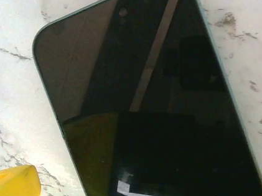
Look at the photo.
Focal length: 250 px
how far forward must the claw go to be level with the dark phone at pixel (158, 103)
1.6 centimeters.
